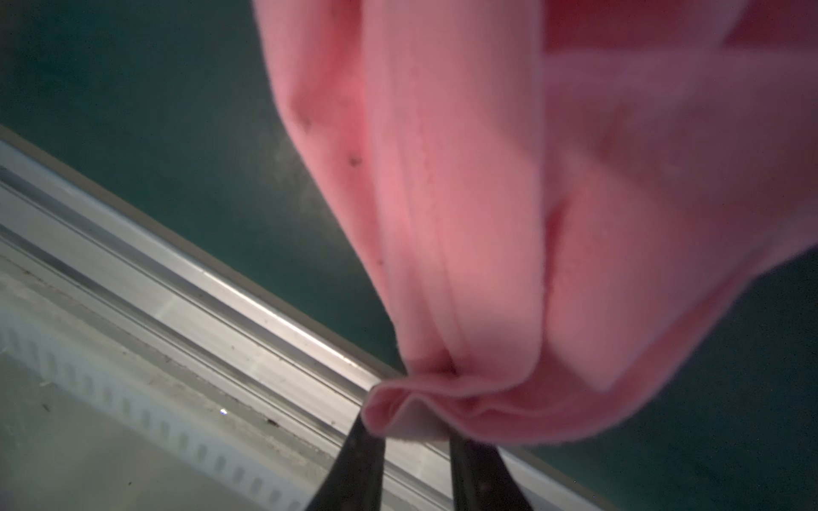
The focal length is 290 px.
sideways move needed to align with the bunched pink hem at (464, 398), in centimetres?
right 1.6 cm
